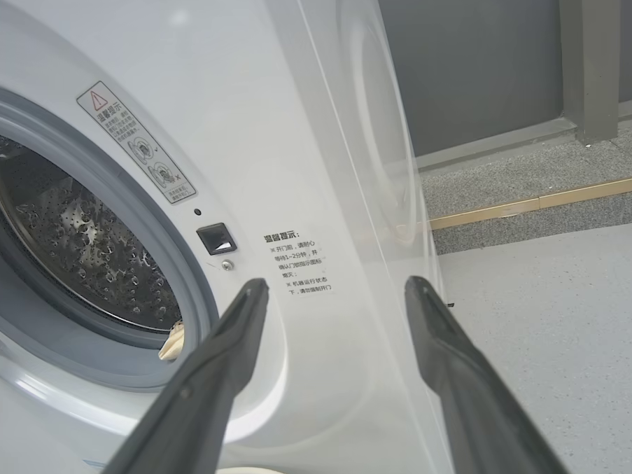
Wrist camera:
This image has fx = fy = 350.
Question: Say whether the dark wall located at x=486, y=50 is located less than 200 cm from the camera that shot this.
Answer: yep

Question: Say whether the yellow floor strip located at x=626, y=186 is located less than 170 cm from the camera that shot this.
Answer: yep

Question: Say whether pixel x=565, y=101 is located less than 46 cm from the camera that shot this.
Answer: nope

Question: Say whether pixel x=418, y=76 is located less than 88 cm from the camera that shot this.
Answer: nope

Question: Say whether pixel x=535, y=139 is located less than 44 cm from the camera that shot this.
Answer: nope

